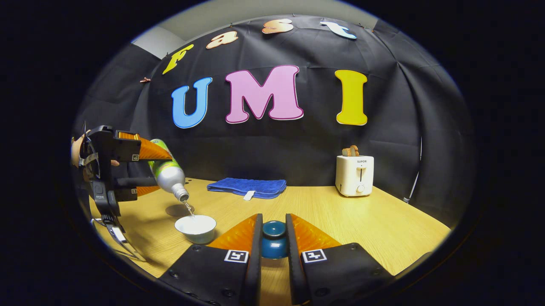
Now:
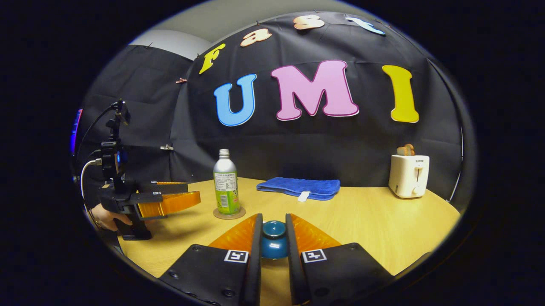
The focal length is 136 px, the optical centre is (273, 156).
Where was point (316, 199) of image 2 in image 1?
[260, 198]
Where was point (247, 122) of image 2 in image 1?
[198, 125]
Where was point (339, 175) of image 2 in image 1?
[286, 175]
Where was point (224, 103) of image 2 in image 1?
[179, 105]
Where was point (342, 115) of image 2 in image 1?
[287, 118]
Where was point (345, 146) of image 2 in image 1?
[289, 148]
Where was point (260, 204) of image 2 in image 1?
[208, 203]
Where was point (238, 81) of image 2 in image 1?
[195, 84]
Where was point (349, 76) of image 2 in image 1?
[299, 81]
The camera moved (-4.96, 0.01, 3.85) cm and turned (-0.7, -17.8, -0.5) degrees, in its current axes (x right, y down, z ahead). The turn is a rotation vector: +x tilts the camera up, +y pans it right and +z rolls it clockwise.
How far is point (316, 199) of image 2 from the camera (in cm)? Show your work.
Match in image 1: (260, 198)
Lens distortion: too large to triangulate
Depth by eye: about 46.7 cm
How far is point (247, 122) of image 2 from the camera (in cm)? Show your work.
Match in image 1: (198, 125)
Lens distortion: too large to triangulate
Depth by eye: about 73.9 cm
